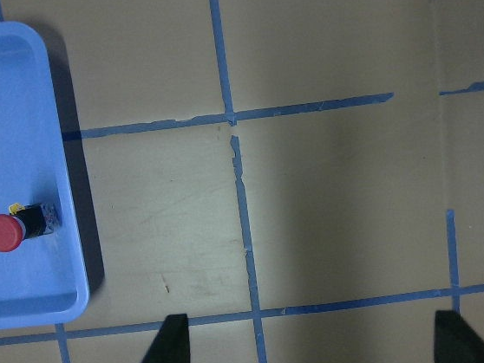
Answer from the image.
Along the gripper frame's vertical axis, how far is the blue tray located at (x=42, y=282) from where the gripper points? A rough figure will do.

10 cm down.

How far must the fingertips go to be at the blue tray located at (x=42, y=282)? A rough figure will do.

About 44 cm.

